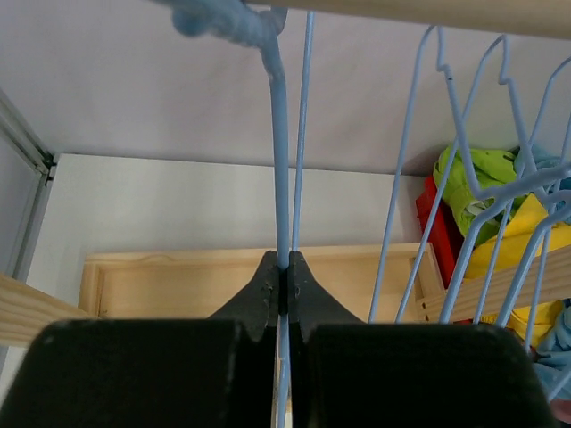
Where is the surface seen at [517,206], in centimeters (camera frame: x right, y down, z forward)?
(40.2, -1.2, 60.4)

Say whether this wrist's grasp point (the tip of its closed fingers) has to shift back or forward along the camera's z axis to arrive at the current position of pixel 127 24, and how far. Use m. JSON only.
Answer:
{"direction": "forward", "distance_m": 0.261}

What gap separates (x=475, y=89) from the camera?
0.504m

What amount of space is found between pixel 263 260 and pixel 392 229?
59.5 cm

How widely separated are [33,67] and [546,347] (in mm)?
827

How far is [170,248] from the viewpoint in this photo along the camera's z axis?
1.930 feet

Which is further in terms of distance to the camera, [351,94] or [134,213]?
[134,213]

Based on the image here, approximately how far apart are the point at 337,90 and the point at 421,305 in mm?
391

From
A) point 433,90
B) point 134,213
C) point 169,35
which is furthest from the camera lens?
point 134,213

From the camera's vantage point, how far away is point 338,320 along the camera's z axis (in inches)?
3.04

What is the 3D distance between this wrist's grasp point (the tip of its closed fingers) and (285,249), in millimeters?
17

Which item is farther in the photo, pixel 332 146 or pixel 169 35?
pixel 332 146

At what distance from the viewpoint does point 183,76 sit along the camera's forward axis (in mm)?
482

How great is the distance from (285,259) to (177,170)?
1.866ft

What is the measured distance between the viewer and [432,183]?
660 mm

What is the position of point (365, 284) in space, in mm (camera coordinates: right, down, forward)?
(137, 126, 617)

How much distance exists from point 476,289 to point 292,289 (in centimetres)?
46.2

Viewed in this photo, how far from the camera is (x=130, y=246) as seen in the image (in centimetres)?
57.9

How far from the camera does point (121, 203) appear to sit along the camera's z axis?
1.991ft

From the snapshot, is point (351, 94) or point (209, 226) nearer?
point (351, 94)

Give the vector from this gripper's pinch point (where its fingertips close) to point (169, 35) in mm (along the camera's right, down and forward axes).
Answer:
(-142, -236, 274)

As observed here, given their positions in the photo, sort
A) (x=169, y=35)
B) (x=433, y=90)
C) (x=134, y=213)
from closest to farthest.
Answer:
(x=169, y=35)
(x=433, y=90)
(x=134, y=213)

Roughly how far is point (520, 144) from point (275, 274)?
663 mm

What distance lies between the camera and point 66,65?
46.1 cm

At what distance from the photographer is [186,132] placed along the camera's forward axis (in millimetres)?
592

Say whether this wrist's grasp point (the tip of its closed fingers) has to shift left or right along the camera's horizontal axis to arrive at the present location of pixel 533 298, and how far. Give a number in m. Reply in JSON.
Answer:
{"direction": "right", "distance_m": 0.275}

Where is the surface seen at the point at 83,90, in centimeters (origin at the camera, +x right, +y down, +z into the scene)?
(-29.6, -17.8, 50.1)
